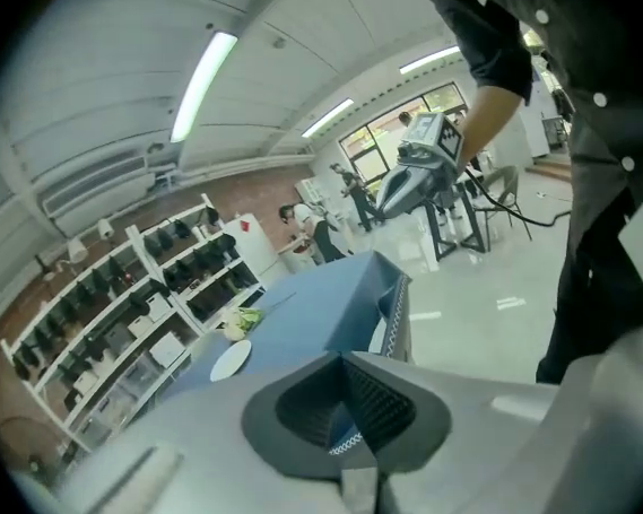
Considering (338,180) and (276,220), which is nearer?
(276,220)

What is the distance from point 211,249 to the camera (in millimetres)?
1986

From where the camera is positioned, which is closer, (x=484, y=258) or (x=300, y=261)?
(x=484, y=258)

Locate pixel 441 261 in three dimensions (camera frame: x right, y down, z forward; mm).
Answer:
(1343, 39, 1639)

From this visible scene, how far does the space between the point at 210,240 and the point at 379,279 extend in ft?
7.14

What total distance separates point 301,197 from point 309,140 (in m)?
1.73

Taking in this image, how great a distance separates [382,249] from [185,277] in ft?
9.44

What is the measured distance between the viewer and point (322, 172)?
519.3 cm

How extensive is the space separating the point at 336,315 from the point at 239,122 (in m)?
3.25

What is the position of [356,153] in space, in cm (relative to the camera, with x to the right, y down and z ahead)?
(99.3, -314.1, 460.7)

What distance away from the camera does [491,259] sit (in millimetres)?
1178

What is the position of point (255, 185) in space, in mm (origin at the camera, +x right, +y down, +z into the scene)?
(-1461, -1575, 3549)

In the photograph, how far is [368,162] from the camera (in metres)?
4.60

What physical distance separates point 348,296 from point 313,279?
11.02 inches

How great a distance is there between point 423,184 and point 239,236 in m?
2.50

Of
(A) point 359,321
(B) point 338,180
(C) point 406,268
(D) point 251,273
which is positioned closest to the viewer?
(A) point 359,321

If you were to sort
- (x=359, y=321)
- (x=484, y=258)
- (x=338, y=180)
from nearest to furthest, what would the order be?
(x=359, y=321) → (x=484, y=258) → (x=338, y=180)

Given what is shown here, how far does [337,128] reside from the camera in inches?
167.85

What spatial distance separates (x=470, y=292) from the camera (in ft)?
3.57

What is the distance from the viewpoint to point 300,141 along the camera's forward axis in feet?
13.73

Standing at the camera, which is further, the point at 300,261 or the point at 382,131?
the point at 382,131

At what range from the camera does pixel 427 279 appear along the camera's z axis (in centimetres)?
155.6

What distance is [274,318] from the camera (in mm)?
549
